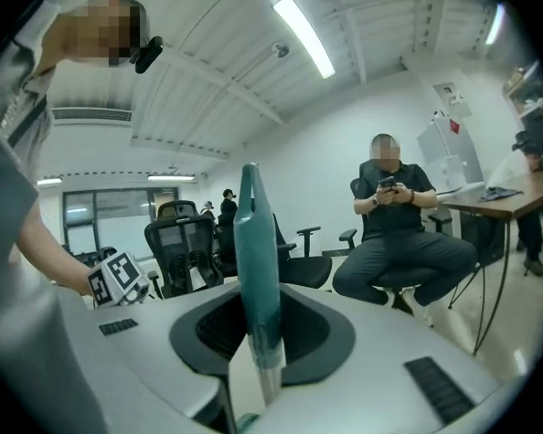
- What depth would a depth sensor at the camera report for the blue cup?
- I can't find the blue cup in this picture.
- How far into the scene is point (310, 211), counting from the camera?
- Point (310, 211) sits about 2.43 meters away.
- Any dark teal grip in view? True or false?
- True.
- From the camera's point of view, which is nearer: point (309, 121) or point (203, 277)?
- It's point (203, 277).
